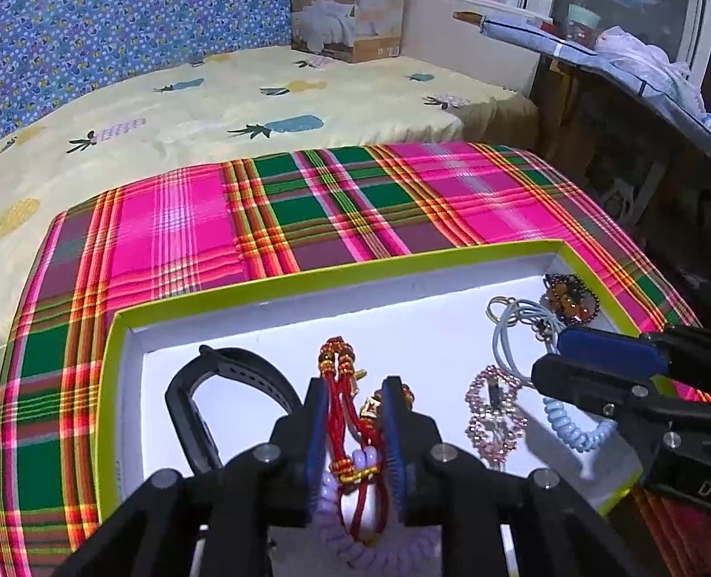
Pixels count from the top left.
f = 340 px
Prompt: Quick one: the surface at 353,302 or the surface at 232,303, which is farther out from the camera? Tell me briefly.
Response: The surface at 353,302, by depth.

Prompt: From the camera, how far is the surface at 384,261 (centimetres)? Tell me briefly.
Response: Estimated at 17cm.

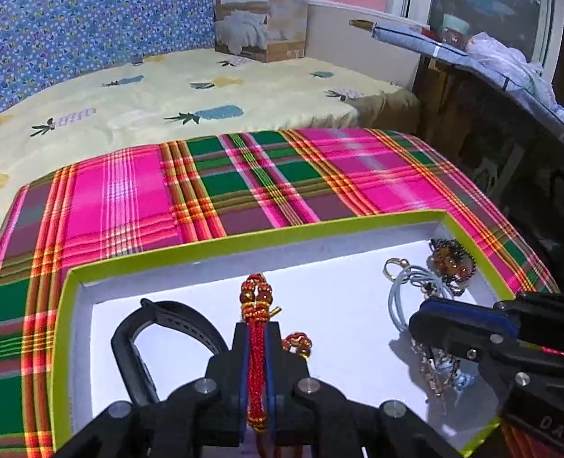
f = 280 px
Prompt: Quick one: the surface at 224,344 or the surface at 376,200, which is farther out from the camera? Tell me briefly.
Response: The surface at 376,200, by depth.

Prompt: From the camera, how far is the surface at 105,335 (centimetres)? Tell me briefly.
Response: Estimated at 12cm.

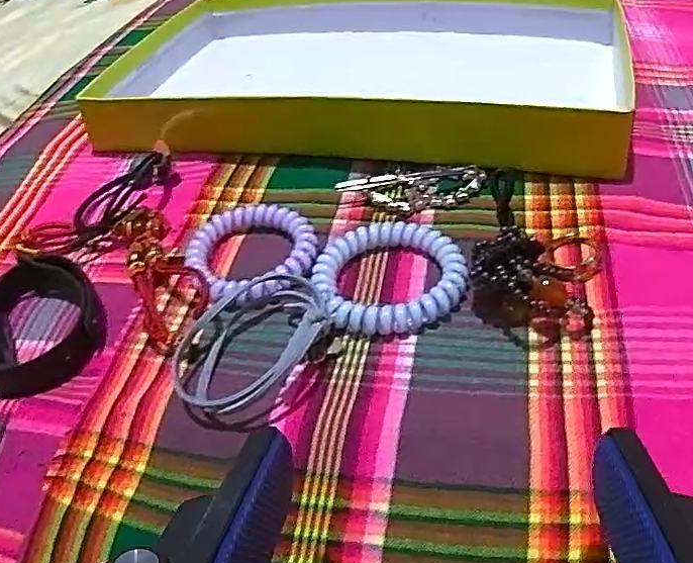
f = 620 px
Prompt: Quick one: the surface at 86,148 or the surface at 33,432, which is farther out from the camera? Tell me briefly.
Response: The surface at 86,148, by depth.

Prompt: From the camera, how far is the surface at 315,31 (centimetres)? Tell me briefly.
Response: Estimated at 39cm.

